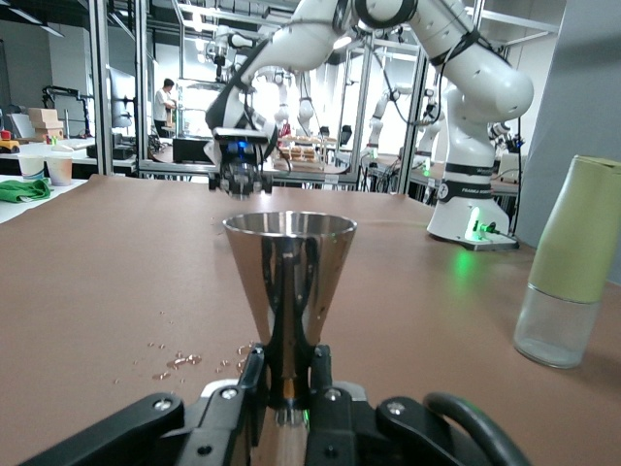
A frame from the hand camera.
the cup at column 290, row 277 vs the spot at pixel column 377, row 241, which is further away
The spot at pixel column 377, row 241 is the farther one.
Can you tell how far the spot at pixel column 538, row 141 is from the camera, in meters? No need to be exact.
The spot at pixel column 538, row 141 sits about 1.68 m away.
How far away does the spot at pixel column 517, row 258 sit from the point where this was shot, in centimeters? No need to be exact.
Looks like 84 cm.
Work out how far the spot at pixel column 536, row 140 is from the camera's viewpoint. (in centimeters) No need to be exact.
I'd say 169 cm.
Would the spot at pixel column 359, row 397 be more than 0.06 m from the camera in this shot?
yes
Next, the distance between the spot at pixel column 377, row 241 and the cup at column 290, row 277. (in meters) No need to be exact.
0.77 m
